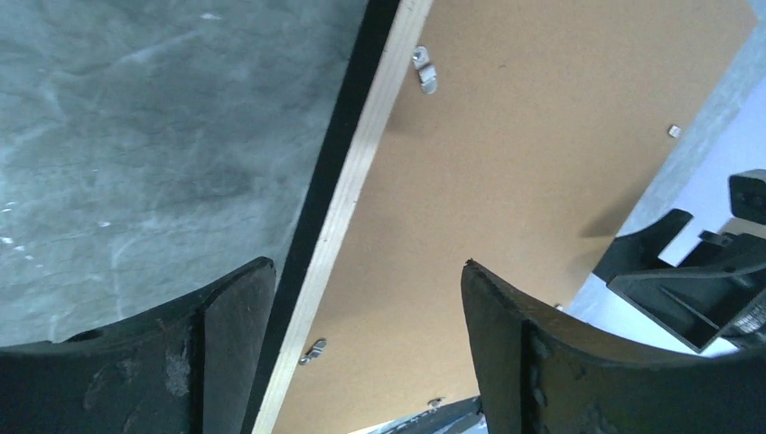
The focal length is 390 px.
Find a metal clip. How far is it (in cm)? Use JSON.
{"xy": [320, 344], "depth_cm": 24.6}
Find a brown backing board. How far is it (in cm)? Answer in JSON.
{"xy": [519, 157], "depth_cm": 26.1}
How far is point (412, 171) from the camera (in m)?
0.21
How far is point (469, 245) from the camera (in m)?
0.28
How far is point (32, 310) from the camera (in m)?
0.14
